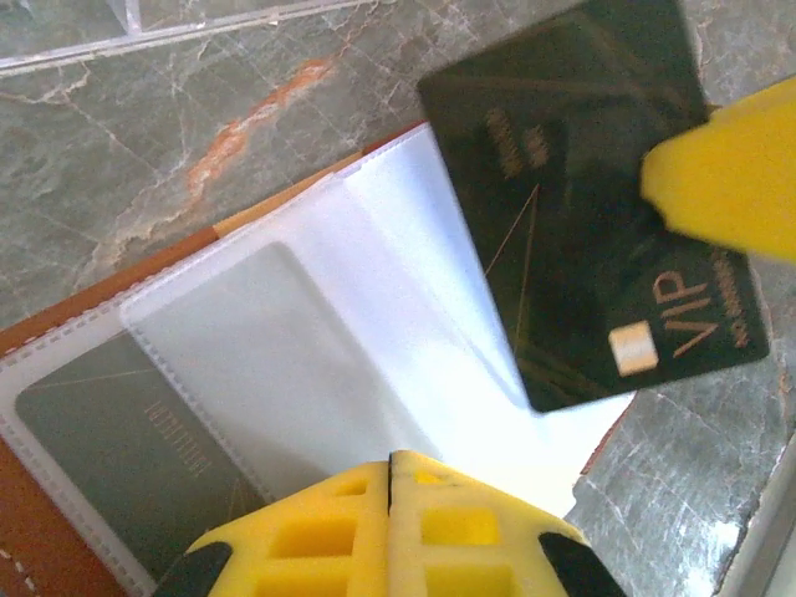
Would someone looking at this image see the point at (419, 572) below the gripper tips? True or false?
True.

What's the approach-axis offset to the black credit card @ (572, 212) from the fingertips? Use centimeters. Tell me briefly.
Something like 3.8cm.

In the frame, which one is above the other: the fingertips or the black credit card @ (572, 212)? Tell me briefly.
In the frame, the black credit card @ (572, 212) is above the fingertips.

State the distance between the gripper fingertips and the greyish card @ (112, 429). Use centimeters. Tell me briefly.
Close to 5.2cm.

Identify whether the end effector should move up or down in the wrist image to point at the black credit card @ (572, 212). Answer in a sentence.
The answer is up.

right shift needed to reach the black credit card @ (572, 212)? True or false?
true

